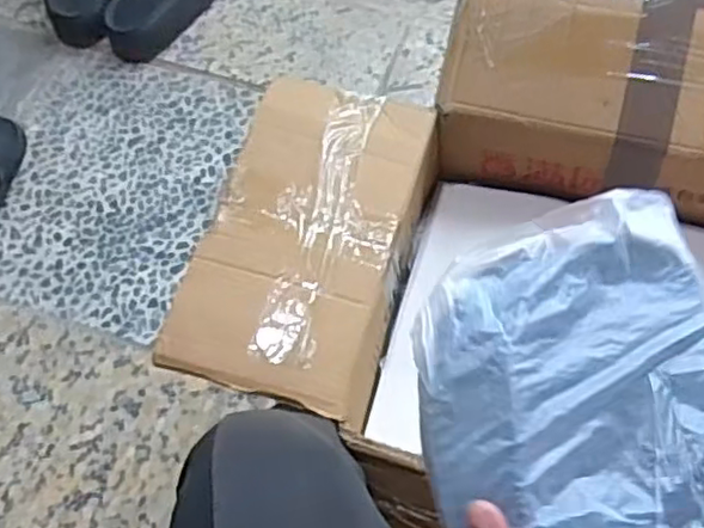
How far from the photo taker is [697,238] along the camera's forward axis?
0.691m

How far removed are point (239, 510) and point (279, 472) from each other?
32 mm

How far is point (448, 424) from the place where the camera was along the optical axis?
1.107 feet

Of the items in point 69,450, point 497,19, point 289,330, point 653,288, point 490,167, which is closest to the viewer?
point 653,288

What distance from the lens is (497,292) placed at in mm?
356

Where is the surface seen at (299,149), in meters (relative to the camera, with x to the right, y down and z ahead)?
(-0.042, -0.098, 0.661)

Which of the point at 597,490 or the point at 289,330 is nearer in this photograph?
the point at 597,490

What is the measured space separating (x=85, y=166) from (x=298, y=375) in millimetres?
679

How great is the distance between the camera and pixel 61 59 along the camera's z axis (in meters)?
1.216

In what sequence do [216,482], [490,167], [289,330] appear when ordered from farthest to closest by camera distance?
[490,167], [289,330], [216,482]

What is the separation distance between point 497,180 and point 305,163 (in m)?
0.216

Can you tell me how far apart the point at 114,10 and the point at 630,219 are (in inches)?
39.66

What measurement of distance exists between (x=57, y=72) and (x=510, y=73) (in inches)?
31.62

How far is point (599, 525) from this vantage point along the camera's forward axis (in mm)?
311

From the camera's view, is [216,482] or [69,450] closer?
[216,482]

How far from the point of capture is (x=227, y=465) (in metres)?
0.442

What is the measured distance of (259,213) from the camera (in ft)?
2.083

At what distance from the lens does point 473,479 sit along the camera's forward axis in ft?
1.076

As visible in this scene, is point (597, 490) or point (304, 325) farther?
point (304, 325)

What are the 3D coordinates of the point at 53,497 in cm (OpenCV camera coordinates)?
(-34.4, 27.5, 93.2)

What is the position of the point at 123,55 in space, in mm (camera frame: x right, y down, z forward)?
(-337, -314, 1196)

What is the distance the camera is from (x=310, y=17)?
1182 millimetres

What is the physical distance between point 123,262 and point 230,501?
687 millimetres
